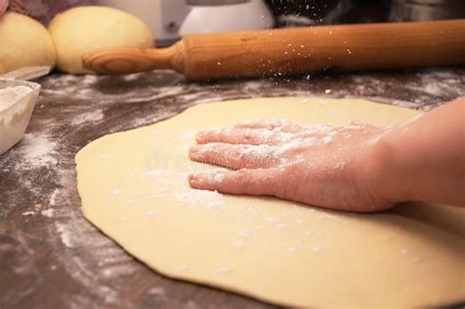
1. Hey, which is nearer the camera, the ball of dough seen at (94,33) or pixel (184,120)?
Pixel (184,120) is in front.
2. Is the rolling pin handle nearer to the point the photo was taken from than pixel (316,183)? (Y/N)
N.
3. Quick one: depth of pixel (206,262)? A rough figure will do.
Somewhere near 67 cm.
